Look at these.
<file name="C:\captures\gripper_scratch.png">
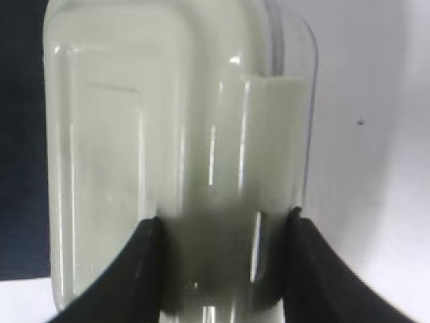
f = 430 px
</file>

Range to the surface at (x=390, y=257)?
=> 0.156 m
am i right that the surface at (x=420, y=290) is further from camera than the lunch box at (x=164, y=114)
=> yes
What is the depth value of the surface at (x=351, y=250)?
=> 0.166 m
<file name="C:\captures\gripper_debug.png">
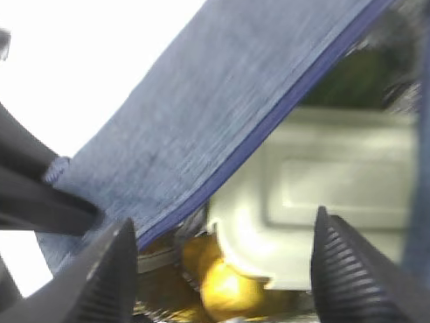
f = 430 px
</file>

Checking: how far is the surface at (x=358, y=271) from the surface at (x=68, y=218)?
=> 0.122 m
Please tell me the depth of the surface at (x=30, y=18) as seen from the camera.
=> 0.528 m
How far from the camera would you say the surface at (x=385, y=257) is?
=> 0.093 m
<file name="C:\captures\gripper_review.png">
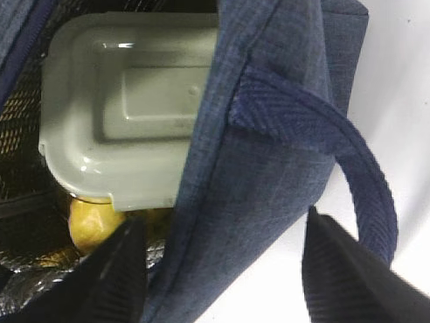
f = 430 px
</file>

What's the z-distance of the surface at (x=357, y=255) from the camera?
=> 0.093 m
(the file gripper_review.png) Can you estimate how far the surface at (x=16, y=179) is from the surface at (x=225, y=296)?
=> 0.152 m
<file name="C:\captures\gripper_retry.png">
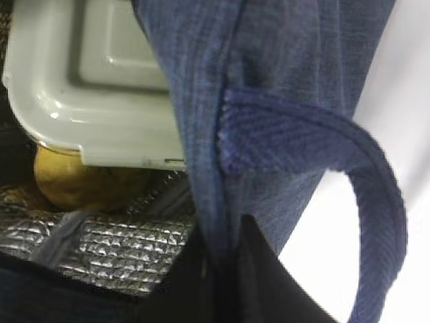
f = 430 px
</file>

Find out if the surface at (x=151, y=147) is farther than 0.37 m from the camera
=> no
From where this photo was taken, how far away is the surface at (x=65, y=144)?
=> 0.174 m
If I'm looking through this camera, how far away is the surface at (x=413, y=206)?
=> 0.233 m
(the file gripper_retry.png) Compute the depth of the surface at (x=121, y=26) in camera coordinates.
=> 0.177 m
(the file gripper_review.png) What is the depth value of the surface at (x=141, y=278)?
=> 0.114 m
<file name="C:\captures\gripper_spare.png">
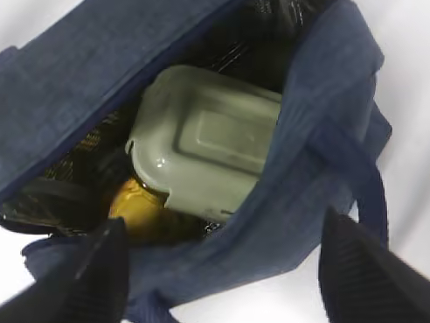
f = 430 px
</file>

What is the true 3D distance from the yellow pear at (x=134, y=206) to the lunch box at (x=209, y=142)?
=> 0.061 m
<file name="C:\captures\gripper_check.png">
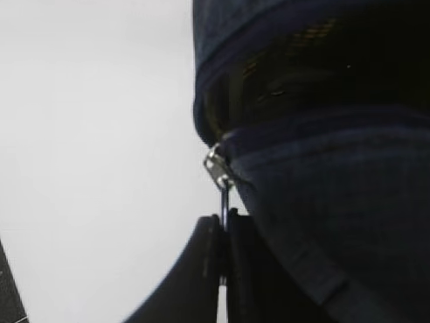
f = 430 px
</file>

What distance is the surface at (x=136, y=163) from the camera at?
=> 0.249 m
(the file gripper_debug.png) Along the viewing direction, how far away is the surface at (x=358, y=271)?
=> 0.088 m
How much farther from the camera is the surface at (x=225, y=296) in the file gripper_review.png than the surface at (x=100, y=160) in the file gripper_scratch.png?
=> 0.157 m
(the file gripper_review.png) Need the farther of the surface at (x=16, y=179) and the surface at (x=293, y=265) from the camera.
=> the surface at (x=293, y=265)
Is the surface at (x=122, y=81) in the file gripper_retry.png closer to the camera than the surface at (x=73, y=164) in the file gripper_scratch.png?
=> no
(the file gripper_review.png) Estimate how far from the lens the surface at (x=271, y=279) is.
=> 0.282 m
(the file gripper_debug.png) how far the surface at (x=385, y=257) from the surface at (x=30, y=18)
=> 0.544 m
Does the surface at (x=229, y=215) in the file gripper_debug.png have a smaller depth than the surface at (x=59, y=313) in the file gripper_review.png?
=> no
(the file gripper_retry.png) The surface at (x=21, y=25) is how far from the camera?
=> 0.175 m
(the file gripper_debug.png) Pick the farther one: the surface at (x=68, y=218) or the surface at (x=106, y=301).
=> the surface at (x=68, y=218)
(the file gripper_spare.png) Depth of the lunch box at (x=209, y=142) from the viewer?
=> 0.271 m
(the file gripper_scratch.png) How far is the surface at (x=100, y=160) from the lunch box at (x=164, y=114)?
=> 0.038 m
